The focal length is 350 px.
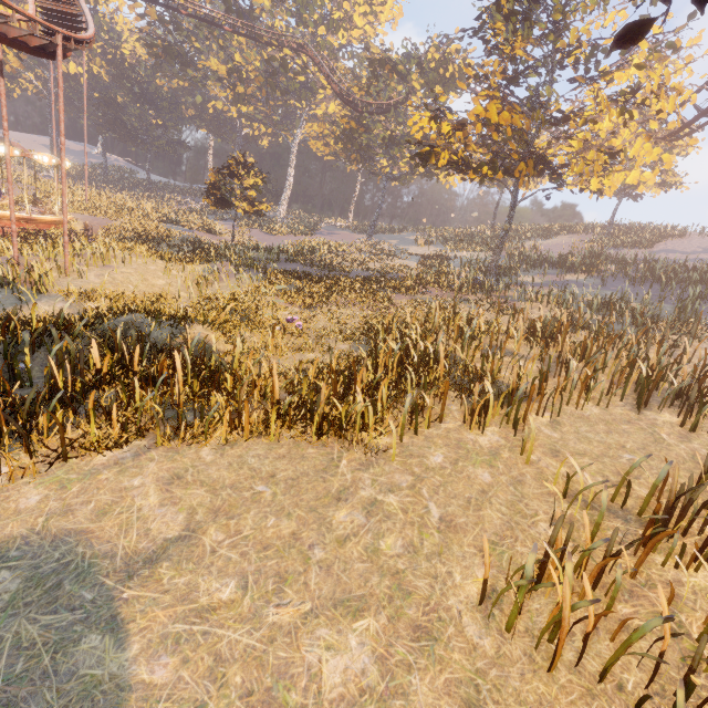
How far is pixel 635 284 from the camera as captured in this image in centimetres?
2205

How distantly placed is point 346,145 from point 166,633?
146ft

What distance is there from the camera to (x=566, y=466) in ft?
22.4

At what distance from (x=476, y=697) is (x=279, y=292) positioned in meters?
16.6

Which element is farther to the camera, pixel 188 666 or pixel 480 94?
pixel 480 94

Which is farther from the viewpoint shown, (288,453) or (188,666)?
(288,453)

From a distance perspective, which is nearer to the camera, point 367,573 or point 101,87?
point 367,573

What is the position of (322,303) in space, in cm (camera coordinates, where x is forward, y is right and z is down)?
(1698, -151, -241)

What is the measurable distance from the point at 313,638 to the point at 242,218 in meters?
54.8

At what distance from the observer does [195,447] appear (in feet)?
22.0

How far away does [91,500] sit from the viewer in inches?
207

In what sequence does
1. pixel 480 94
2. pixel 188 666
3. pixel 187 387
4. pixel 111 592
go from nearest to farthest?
pixel 188 666 < pixel 111 592 < pixel 187 387 < pixel 480 94

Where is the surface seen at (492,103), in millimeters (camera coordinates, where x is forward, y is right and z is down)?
(14062, 5515, -9954)

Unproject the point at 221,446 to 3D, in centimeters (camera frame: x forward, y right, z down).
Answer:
(684, -256, 179)

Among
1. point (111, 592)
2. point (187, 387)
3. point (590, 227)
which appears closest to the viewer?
point (111, 592)

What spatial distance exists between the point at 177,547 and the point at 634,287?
85.0 feet

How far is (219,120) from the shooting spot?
208 ft

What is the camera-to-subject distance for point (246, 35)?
132 ft

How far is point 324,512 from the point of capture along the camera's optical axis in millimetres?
5504

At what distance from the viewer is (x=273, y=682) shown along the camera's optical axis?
3.51 m

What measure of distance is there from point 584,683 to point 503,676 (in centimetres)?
83

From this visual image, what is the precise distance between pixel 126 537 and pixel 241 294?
12.3 m

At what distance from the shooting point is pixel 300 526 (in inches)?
207
